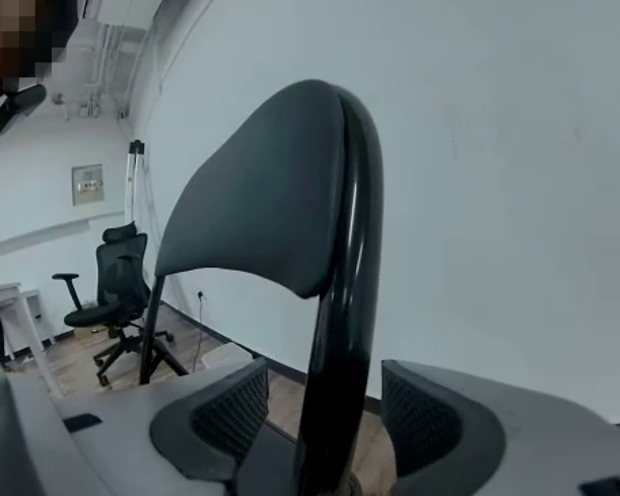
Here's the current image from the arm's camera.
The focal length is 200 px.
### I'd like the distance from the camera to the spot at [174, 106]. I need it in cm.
109.8

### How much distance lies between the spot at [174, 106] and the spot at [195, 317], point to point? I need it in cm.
159.8

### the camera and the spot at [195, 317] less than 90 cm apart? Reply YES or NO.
NO

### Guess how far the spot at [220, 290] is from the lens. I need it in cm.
106.4

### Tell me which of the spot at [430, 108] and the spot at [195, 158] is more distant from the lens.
spot at [195, 158]

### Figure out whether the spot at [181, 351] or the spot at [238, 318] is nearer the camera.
spot at [238, 318]

